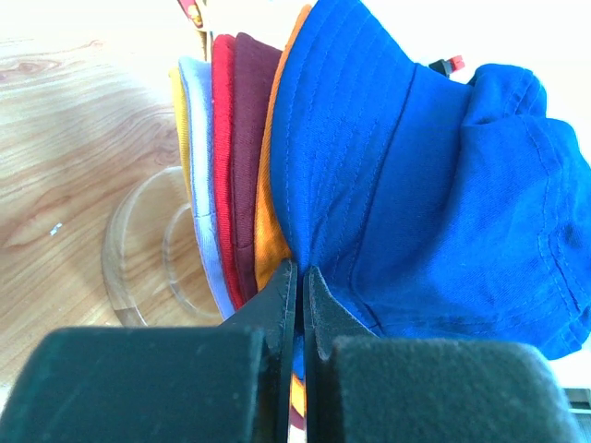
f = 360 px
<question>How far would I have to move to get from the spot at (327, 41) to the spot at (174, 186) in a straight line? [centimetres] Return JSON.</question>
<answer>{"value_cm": 17.6}</answer>
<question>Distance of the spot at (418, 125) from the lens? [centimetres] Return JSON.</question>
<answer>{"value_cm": 18.7}</answer>
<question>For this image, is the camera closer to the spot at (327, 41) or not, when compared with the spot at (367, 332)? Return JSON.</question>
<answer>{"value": false}</answer>
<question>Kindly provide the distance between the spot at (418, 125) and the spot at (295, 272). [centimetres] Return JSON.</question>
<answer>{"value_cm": 11.1}</answer>
